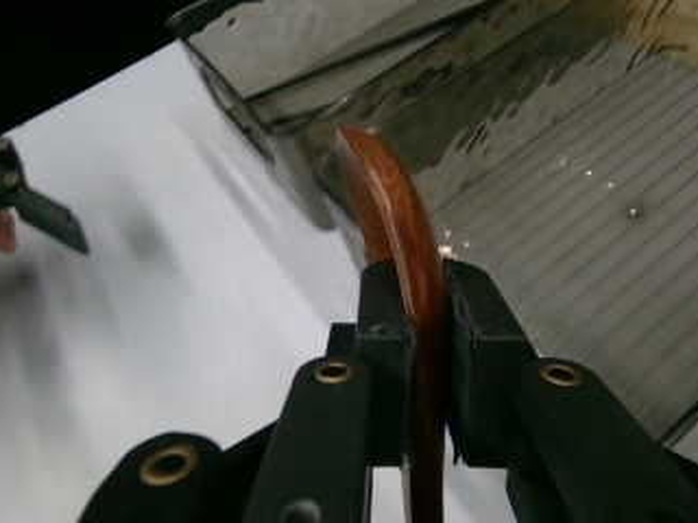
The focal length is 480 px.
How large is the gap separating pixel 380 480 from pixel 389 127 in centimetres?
16.5

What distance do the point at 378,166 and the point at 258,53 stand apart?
30.1 centimetres

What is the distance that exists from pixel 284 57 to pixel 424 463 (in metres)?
0.342

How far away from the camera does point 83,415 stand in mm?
253

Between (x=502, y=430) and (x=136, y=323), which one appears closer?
(x=502, y=430)

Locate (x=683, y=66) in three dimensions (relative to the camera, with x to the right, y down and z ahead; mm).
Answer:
(206, -120, 279)

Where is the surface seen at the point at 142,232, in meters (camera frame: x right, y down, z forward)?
(-0.136, -0.019, 0.319)

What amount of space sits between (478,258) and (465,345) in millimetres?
176

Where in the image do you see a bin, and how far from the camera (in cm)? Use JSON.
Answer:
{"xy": [609, 219], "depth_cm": 23.5}

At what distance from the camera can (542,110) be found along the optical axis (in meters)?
0.274

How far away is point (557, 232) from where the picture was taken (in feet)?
0.783

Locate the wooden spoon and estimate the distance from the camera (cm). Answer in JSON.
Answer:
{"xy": [391, 214], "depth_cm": 8.6}

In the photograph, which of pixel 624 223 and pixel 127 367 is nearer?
pixel 624 223

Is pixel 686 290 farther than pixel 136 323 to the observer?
No

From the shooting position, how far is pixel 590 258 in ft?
0.740

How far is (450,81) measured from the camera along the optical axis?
0.796 feet

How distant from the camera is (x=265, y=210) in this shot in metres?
0.301

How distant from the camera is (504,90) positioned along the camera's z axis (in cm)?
25.9

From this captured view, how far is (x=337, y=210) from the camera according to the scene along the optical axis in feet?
0.630
